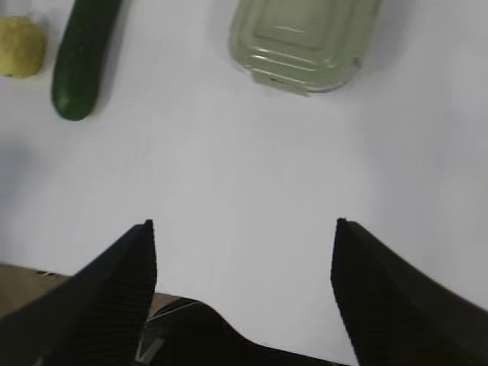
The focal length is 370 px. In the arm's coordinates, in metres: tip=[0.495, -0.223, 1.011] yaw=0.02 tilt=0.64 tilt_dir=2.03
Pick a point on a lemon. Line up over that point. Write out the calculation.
Lemon: pixel (23, 38)
Going straight down, the gripper lands at: (312, 232)
Gap right in the image ≈ -0.297 m
Gap up in the image ≈ 0.207 m
Image right, in the arm's axes = (cos(yaw), sin(yaw)) = (cos(0.02), sin(0.02)) = (1.000, 0.020)
Image up, in the arm's axes = (-sin(yaw), cos(yaw)) = (-0.020, 1.000)
Move = gap right · image right + gap up · image up = -0.297 · (1.000, 0.020) + 0.207 · (-0.020, 1.000) = (-0.301, 0.201) m
Goal = tip + move = (0.495, -0.223) + (-0.301, 0.201) = (0.194, -0.022) m
Distance to move = √((-0.301)² + 0.201²) = 0.362 m
Lined up before moving (within 0.02 m)? 0.362 ≥ 0.02, so no
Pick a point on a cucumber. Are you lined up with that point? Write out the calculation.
Cucumber: pixel (78, 66)
Going straight down, the gripper lands at: (312, 232)
Gap right in the image ≈ -0.222 m
Gap up in the image ≈ 0.164 m
Image right, in the arm's axes = (cos(yaw), sin(yaw)) = (cos(0.02), sin(0.02)) = (1.000, 0.020)
Image up, in the arm's axes = (-sin(yaw), cos(yaw)) = (-0.020, 1.000)
Move = gap right · image right + gap up · image up = -0.222 · (1.000, 0.020) + 0.164 · (-0.020, 1.000) = (-0.225, 0.160) m
Goal = tip + move = (0.495, -0.223) + (-0.225, 0.160) = (0.270, -0.063) m
Distance to move = √((-0.225)² + 0.160²) = 0.276 m
Lined up (within 0.02 m)? 0.276 ≥ 0.02, so no
